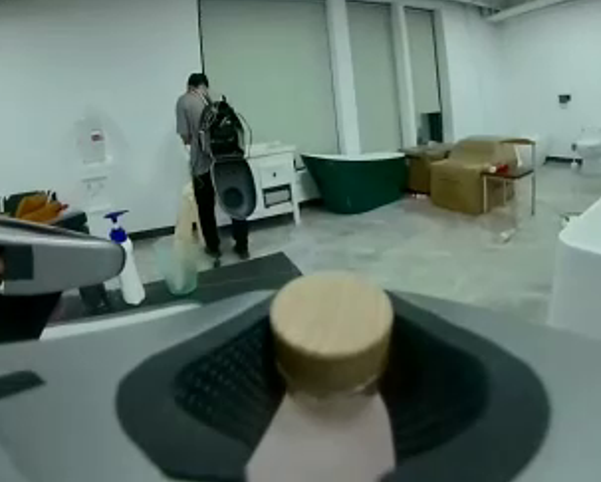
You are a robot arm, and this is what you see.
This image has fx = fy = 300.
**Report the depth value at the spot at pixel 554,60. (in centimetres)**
258 cm

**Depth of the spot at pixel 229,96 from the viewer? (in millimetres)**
2701 mm

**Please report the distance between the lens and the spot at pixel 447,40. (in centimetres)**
301 cm

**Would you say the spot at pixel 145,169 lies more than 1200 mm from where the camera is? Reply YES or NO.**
YES

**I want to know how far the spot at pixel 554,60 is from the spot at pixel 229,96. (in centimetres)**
415 cm

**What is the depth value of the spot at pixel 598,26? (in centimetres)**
187 cm

